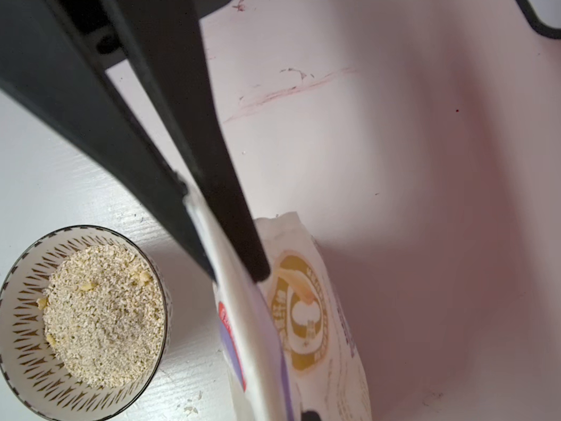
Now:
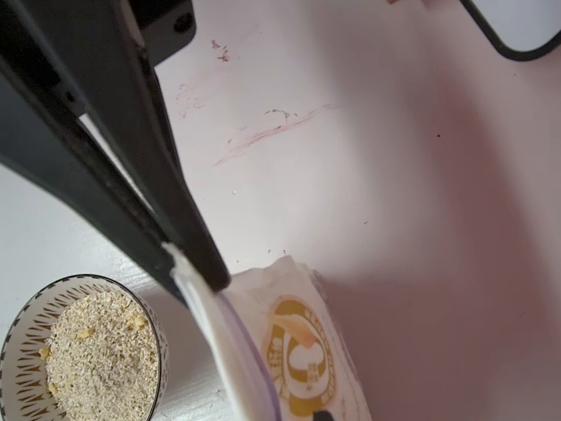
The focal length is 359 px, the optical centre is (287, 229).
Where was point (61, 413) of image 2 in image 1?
[59, 364]
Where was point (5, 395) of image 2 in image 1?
[2, 343]
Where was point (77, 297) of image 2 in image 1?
[78, 248]
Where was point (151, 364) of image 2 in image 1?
[155, 320]
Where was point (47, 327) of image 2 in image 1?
[45, 277]
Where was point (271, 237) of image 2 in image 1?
[280, 201]
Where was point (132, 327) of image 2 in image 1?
[136, 282]
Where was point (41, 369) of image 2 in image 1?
[38, 318]
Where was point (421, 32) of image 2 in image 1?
out of view
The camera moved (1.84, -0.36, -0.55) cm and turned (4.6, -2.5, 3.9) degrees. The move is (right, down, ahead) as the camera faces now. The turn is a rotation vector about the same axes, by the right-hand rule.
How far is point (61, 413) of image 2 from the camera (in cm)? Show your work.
Same point in image 1: (59, 364)
Lens distortion: small, but non-square pixels can throw off triangulation
Depth ~ 25.2 cm
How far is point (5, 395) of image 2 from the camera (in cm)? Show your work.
Same point in image 1: (2, 343)
Lens distortion: small, but non-square pixels can throw off triangulation
Depth ~ 23.4 cm
